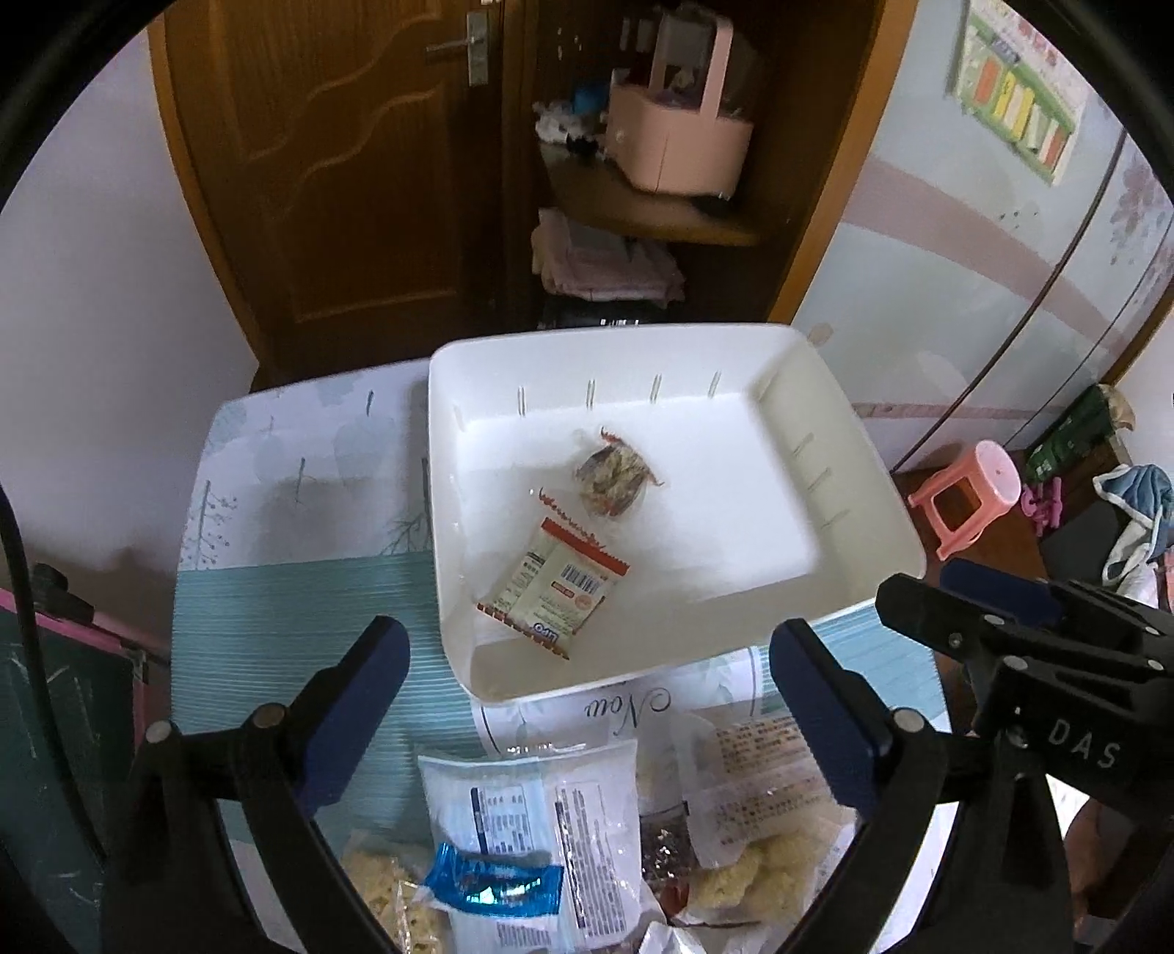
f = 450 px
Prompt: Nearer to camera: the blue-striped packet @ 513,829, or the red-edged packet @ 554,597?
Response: blue-striped packet

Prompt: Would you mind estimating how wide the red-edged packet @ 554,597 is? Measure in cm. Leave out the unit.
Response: 5.9

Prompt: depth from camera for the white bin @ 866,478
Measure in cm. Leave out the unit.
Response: 29.7

